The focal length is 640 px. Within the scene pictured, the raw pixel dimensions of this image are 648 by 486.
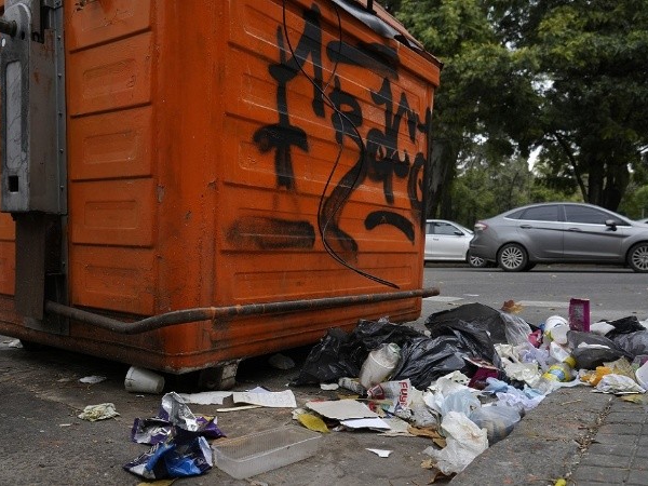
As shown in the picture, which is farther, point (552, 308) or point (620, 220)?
point (620, 220)

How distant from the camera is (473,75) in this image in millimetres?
14638

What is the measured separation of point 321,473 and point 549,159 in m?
19.7

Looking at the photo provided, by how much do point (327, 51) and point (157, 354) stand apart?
2014 mm

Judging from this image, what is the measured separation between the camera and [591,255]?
478 inches

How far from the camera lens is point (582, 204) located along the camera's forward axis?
40.3 feet

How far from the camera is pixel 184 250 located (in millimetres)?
2888

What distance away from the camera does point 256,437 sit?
8.33 ft

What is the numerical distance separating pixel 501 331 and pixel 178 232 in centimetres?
235

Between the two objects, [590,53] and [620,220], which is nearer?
[620,220]

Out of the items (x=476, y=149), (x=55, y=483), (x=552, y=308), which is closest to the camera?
(x=55, y=483)

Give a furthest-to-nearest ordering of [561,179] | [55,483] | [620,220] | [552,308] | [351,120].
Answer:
[561,179], [620,220], [552,308], [351,120], [55,483]

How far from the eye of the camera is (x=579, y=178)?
19.8 metres

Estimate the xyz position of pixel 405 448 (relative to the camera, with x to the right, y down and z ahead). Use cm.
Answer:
(33, 84, 260)

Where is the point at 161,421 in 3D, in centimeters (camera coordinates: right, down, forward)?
(-66, 73, 258)

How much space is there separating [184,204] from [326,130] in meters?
1.22

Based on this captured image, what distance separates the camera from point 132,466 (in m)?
2.22

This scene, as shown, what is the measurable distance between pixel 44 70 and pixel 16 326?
4.82ft

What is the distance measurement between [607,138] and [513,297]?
9.87m

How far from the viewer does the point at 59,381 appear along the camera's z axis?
3390 millimetres

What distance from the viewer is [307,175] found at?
3.63m

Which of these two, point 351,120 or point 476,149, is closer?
point 351,120

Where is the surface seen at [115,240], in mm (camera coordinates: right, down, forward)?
(-1017, -13, 3069)
